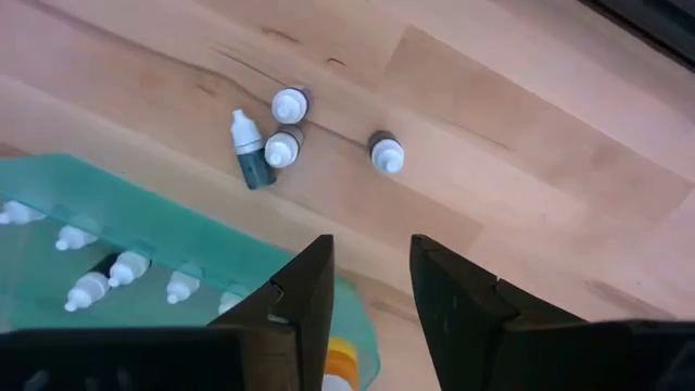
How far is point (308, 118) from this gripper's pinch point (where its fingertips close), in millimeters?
133

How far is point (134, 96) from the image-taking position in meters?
0.21

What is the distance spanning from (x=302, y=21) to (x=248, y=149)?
8.0cm

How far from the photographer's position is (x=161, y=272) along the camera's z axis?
0.850 feet

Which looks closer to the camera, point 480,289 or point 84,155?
point 480,289

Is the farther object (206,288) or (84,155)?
(206,288)

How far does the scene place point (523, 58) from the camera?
20.7 cm

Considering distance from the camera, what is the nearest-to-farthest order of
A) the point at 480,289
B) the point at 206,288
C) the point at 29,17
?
the point at 480,289 → the point at 29,17 → the point at 206,288

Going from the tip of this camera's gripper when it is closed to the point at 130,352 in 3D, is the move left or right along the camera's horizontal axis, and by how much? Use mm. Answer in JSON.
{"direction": "left", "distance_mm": 31}

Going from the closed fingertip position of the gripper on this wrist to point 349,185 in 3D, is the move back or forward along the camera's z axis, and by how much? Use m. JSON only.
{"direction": "forward", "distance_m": 0.126}

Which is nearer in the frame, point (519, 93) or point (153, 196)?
point (519, 93)

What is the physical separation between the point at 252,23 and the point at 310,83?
0.151ft

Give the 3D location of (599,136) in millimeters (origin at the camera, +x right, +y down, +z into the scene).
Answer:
(163, -36, 223)

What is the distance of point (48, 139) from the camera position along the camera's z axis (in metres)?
0.22

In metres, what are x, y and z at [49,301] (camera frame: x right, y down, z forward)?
(-0.228, 0.083, 0.268)

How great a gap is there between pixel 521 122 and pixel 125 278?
26.2cm

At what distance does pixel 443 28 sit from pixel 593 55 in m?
0.09

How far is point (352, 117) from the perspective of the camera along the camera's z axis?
22.0cm

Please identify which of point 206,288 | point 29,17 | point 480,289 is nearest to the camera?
point 480,289

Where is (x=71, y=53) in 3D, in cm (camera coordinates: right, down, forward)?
(-16.2, -8.3, 20.7)

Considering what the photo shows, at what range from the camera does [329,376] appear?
0.595ft

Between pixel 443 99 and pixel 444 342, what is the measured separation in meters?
0.17

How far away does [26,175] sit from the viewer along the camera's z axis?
215mm

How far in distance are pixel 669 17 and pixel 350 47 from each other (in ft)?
0.57

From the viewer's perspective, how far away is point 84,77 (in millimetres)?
211

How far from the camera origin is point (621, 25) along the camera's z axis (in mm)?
199

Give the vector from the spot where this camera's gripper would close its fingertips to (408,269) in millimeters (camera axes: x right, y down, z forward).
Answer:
(36, 37, 149)
